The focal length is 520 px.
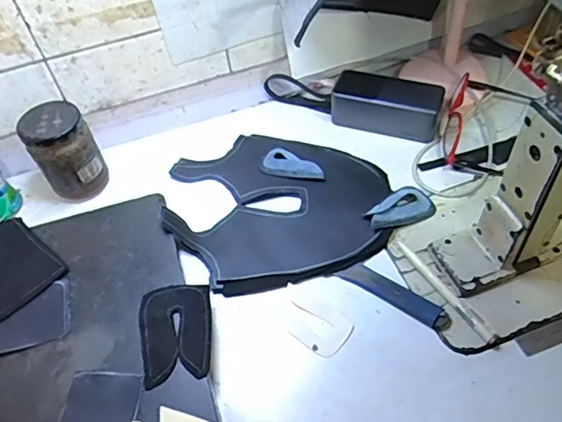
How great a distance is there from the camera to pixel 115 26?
0.589 metres

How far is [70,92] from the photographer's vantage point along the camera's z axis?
24.64 inches

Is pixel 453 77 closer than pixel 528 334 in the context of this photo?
No

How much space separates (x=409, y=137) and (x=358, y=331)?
25.3 centimetres

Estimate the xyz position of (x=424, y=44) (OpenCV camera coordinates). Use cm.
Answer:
(19.3, -22.3, 70.2)

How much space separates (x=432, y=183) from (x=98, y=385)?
0.390 m

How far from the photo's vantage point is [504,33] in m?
0.702

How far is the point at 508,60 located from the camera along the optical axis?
26.70 inches

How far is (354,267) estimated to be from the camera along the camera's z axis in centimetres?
51.4

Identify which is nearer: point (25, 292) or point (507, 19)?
point (25, 292)

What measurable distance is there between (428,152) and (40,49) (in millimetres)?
444

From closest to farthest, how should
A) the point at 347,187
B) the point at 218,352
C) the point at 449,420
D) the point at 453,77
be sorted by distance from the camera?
the point at 449,420
the point at 218,352
the point at 347,187
the point at 453,77

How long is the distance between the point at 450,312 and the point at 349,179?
18.7 centimetres

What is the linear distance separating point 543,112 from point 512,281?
0.179 m

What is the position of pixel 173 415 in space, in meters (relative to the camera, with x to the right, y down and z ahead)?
(-0.052, 0.098, 0.250)

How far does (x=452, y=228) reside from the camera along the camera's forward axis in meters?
0.530

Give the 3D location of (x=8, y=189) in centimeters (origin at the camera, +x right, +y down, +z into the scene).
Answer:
(-30.7, -2.4, 60.1)

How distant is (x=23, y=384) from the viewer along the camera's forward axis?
450 mm

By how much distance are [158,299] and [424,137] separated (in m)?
0.350

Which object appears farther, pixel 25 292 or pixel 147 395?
pixel 25 292

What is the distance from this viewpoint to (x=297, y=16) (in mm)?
549

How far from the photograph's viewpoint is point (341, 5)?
0.642m

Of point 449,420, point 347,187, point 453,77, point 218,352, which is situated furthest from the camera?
point 453,77
